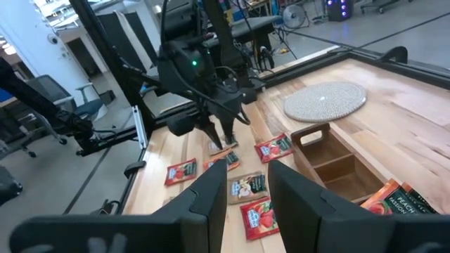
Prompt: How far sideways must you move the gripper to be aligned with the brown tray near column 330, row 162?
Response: 5.8 in to the right

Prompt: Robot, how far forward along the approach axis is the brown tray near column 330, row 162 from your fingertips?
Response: 8.1 in

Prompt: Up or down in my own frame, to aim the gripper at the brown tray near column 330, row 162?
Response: down

